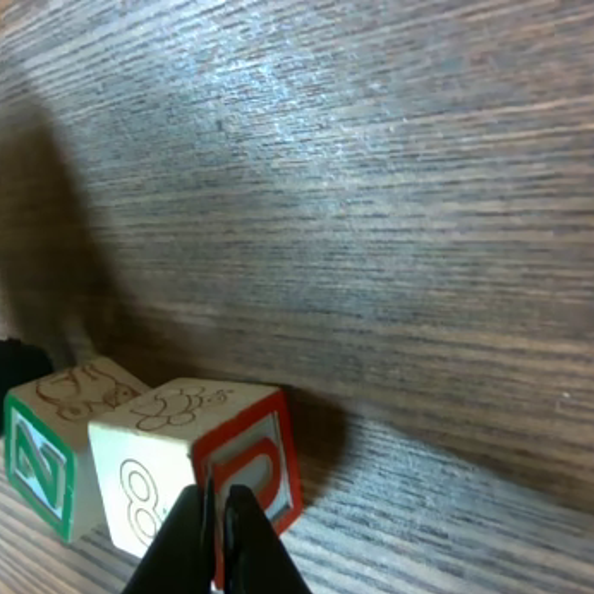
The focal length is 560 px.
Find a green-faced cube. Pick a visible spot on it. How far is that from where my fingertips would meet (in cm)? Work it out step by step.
Where the fingertips would meet: at (218, 512), depth ≈ 9.5 cm
Green-faced cube: at (50, 406), depth ≈ 13.2 cm
Ahead = object depth - fingertip depth = 13.2 - 9.5 = 3.7 cm
Right of the fingertips ≈ -4.0 cm
Down from the fingertips ≈ -1.1 cm
Straight-line distance = √(ahead² + right² + down²) = √(3.7² + (-4.0)² + (-1.1)²) = 5.6 cm
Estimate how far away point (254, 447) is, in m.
0.106
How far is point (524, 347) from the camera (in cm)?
8.3
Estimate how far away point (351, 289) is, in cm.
10.0
